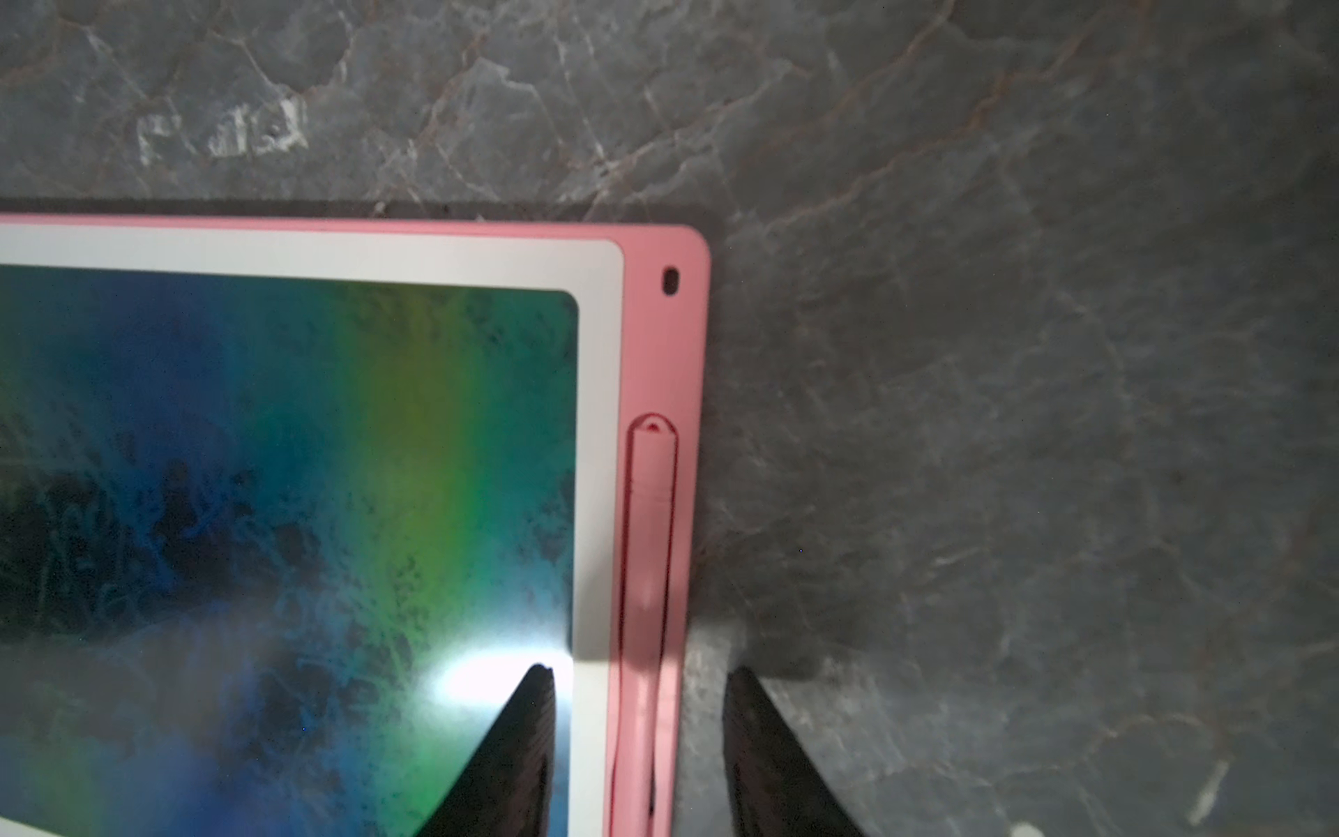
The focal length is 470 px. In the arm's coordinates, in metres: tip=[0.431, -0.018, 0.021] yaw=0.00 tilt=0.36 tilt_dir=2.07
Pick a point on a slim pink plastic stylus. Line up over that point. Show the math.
Slim pink plastic stylus: at (653, 446)
Spot straight below the gripper: (658, 668)
Error right in the picture ≈ -0.001 m
Error up in the picture ≈ 0.046 m
Picture right, in the arm's axes = (cos(yaw), sin(yaw)) = (cos(0.00), sin(0.00)) = (1.000, 0.000)
Picture up, in the arm's axes = (-sin(yaw), cos(yaw)) = (0.000, 1.000)
Move = error right · picture right + error up · picture up = -0.001 · (1.000, 0.000) + 0.046 · (0.000, 1.000) = (-0.001, 0.046) m
Target = tip + move = (0.431, -0.018) + (-0.001, 0.046) = (0.430, 0.028) m
Length of the move = √((-0.001)² + 0.046²) = 0.046 m
Lined up before the move (within 0.02 m)? 0.046 ≥ 0.02, so no
